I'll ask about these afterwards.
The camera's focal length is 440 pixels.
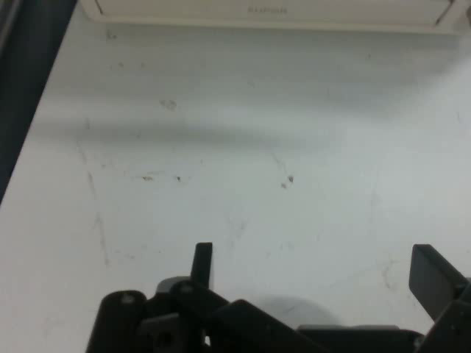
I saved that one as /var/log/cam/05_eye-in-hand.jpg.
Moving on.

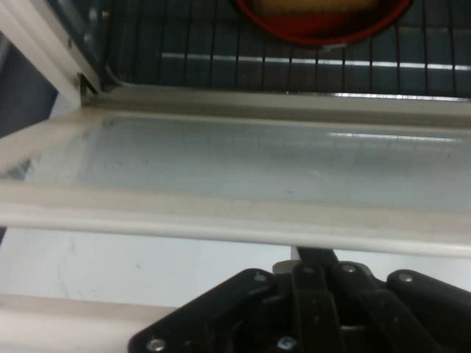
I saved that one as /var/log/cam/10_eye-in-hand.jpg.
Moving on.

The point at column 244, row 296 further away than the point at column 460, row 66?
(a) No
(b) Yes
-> a
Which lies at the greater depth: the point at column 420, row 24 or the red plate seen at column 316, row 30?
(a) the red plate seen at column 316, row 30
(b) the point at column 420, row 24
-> b
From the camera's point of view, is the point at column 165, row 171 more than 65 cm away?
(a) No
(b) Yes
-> a
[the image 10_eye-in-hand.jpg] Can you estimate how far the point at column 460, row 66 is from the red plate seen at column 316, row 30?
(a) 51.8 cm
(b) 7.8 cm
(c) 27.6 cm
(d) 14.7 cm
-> d
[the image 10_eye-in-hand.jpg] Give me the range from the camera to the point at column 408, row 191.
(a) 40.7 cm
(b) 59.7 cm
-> a
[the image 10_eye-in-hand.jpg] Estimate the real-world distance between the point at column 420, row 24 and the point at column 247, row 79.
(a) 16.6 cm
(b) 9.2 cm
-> a
